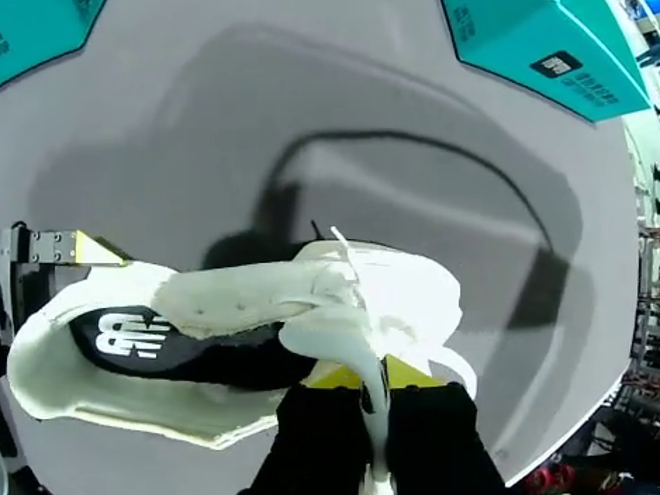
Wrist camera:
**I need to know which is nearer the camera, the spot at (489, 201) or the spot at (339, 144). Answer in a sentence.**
Looking at the spot at (489, 201) and the spot at (339, 144), the camera sits closer to the spot at (339, 144).

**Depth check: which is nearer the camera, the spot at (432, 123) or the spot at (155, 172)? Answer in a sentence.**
The nearer to the camera, of the spot at (432, 123) and the spot at (155, 172), is the spot at (155, 172).

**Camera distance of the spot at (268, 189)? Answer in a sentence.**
Relative to the camera, the spot at (268, 189) sits at a depth of 8.5 in.

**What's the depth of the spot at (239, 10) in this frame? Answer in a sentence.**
The camera's distance to the spot at (239, 10) comes out to 8.0 in.

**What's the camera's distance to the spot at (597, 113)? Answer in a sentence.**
The spot at (597, 113) lies at roughly 12.3 in from the camera.

